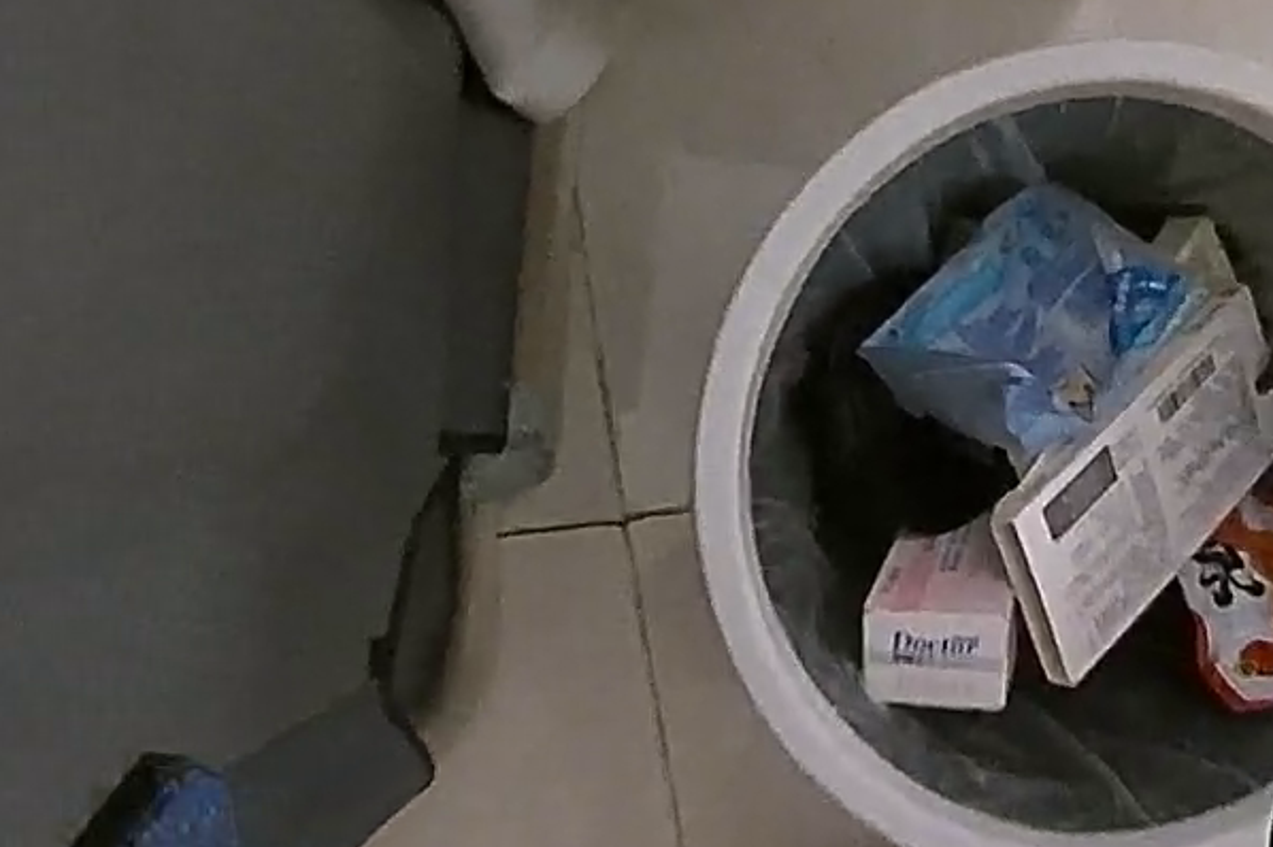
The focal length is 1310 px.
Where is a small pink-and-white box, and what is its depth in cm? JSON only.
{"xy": [937, 620], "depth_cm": 39.3}
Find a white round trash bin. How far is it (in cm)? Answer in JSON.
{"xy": [767, 311], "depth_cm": 35.9}
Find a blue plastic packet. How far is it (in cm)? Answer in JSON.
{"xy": [1022, 311], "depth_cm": 42.1}
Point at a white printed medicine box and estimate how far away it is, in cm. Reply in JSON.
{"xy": [1139, 513], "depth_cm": 41.8}
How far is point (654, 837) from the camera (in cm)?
63.0
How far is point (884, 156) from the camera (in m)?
0.355
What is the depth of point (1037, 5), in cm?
61.6
